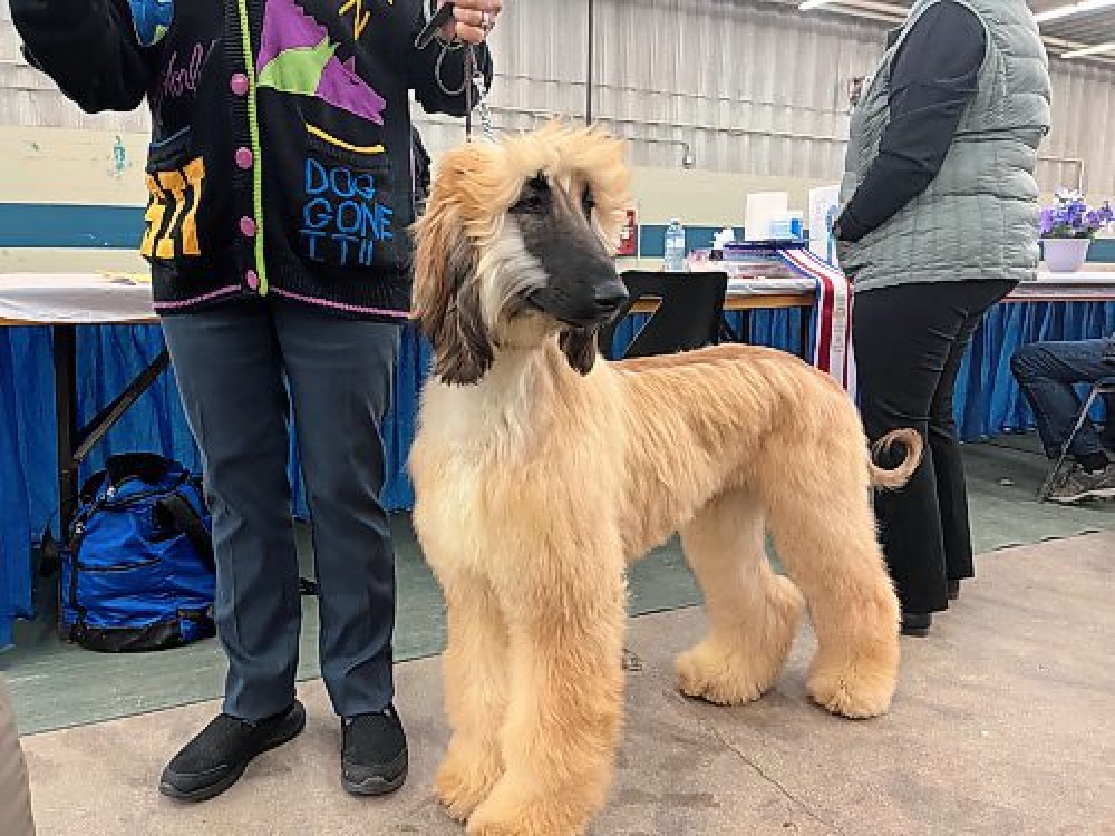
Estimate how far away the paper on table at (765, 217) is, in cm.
403.9
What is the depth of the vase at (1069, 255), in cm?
387.5
